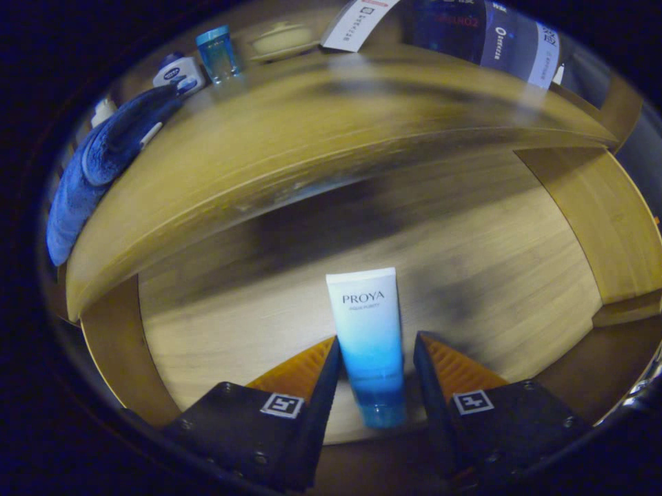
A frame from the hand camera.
Need depth of the spot at (447, 224) from the camera. Reply in plain English. Depth: 0.158 meters.
Depth to the open drawer at (498, 275), please. Reply in plain English. Maybe 0.136 meters.
What is the direct line distance between the white-to-blue cosmetic tube at (368, 338) and the open drawer at (498, 275)? Reply in plain English. My estimate is 0.114 meters.
Find the distance between the spot at (207, 319) and the camera. Reply in plain English. I'd say 0.169 meters.
How far does the white-to-blue cosmetic tube at (368, 338) lie from the point of view of this shot? Reply in plain English. It's roughly 0.114 meters from the lens.
If I'm looking through this camera, how far away is the spot at (509, 366)? Reply in plain English. That's 0.109 meters.
What's the camera's distance to the spot at (389, 213)? Reply in plain English. 0.170 meters.
